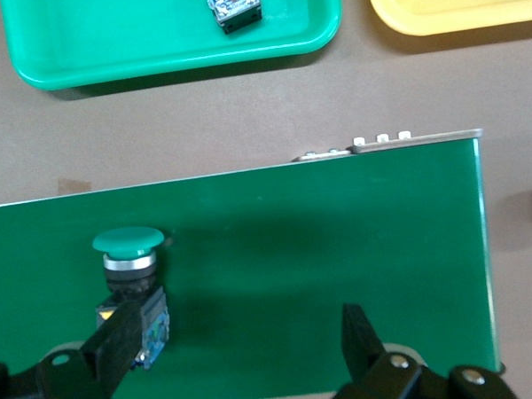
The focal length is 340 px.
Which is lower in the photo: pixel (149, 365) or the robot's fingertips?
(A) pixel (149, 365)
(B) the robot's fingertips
(A) pixel (149, 365)

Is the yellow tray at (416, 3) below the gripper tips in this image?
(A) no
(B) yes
(A) no

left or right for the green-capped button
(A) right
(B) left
(B) left

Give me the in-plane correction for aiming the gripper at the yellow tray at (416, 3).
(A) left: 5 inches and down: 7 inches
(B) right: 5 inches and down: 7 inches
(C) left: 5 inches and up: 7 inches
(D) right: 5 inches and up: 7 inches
(D) right: 5 inches and up: 7 inches

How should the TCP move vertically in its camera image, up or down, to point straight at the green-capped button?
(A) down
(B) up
(B) up

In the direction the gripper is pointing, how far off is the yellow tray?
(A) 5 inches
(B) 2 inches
(A) 5 inches

